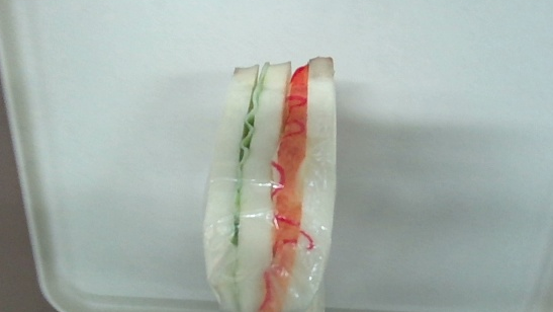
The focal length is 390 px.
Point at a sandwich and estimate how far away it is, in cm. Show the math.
Location: (271, 209)
Edge pixels: (203, 233), (329, 244)
Apparent span = √((329 − 203)² + (244 − 233)²) = 126 px
Real span ≈ 4.5 cm
Distance = focal length × real span ÷ apparent span = 390 × 4.5 ÷ 126 = 13.9 cm
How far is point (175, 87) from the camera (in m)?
0.245
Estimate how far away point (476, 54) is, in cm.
23.6
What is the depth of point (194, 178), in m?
0.265
